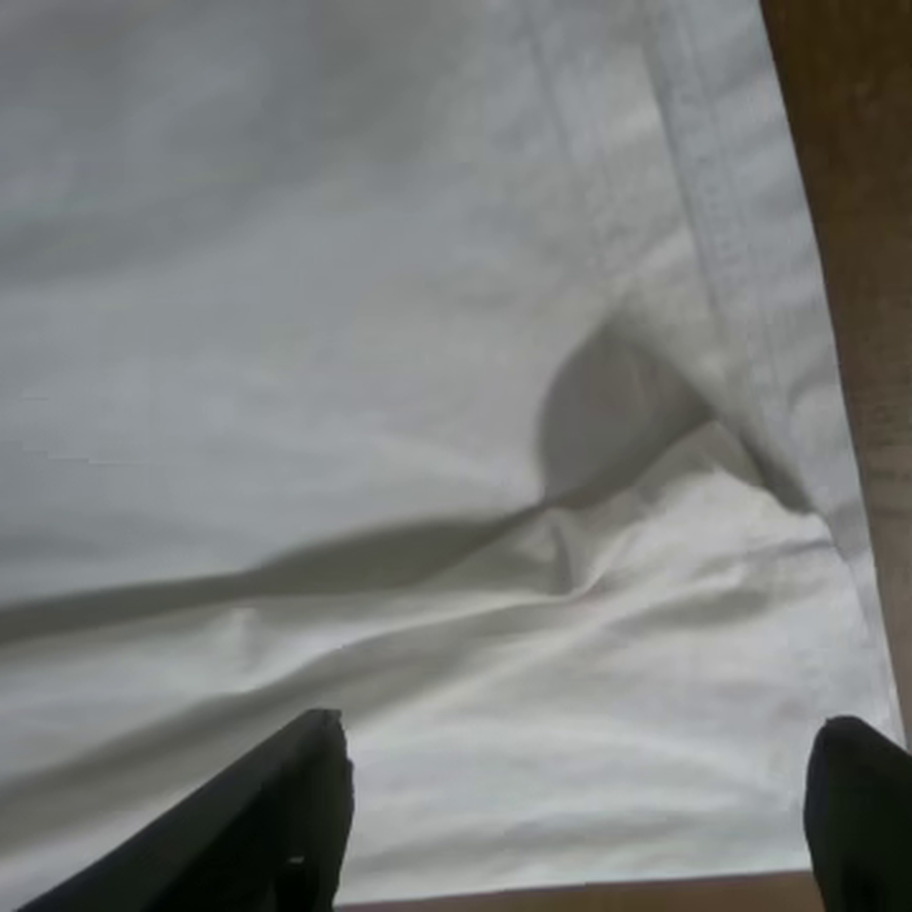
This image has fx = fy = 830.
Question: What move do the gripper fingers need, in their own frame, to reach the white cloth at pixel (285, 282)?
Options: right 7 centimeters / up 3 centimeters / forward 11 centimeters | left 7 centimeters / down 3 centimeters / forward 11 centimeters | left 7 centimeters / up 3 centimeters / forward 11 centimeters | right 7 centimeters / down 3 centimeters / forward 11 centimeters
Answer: left 7 centimeters / up 3 centimeters / forward 11 centimeters

